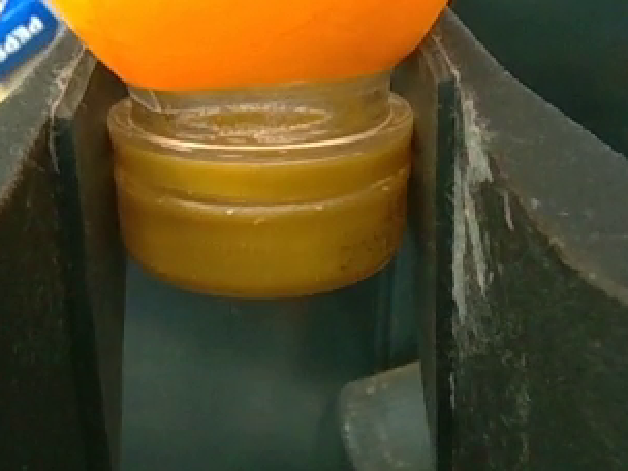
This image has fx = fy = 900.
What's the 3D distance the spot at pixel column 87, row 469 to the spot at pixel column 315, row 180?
Approx. 1.7 in.
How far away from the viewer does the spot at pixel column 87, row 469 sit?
Approx. 4.2 in.
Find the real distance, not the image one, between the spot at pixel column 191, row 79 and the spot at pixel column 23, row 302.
Approx. 1.4 in.
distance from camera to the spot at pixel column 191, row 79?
Approx. 4.2 in.
